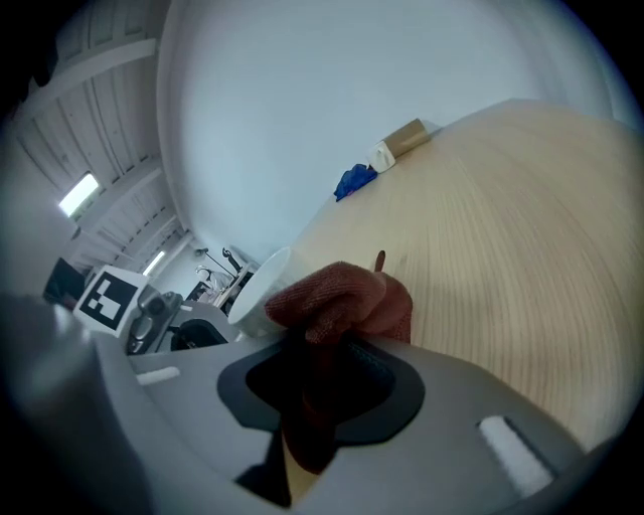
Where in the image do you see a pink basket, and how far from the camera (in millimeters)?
There isn't a pink basket in this view.
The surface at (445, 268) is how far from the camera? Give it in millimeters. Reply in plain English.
The range from the camera to the surface at (445, 268) is 118 mm.
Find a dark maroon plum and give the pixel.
No dark maroon plum in view, so I can't say.
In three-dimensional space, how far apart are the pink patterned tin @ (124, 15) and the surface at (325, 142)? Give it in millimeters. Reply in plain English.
I don't see a pink patterned tin.
